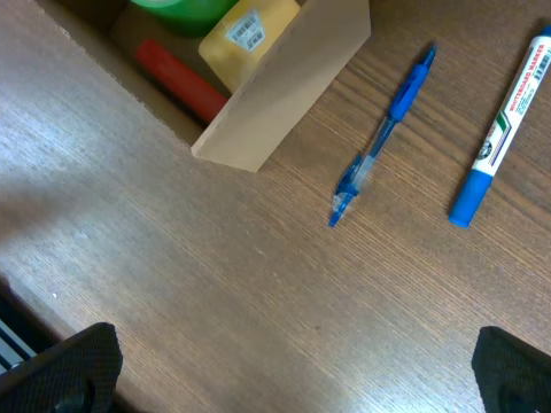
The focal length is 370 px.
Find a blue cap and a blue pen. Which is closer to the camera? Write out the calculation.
Blue cap: at (479, 179), depth ~ 24.5 cm
Blue pen: at (351, 182), depth ~ 27.0 cm
Compare the depths: 24.5 < 27.0
Closer: blue cap
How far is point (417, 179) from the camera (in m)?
0.266
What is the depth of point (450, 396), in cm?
26.1
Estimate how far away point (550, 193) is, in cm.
24.7
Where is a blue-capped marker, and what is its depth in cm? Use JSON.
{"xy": [545, 44], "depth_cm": 23.5}
